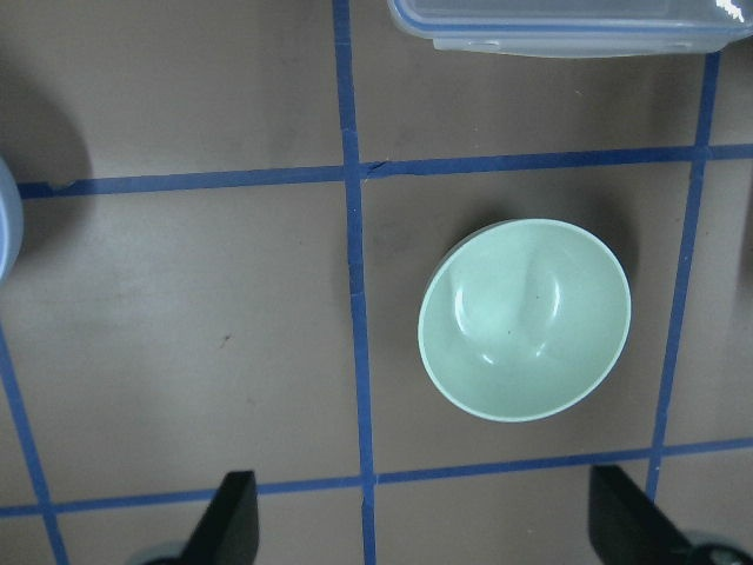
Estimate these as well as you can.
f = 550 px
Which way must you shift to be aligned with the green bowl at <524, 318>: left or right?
right
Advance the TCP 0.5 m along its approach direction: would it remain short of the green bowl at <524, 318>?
no
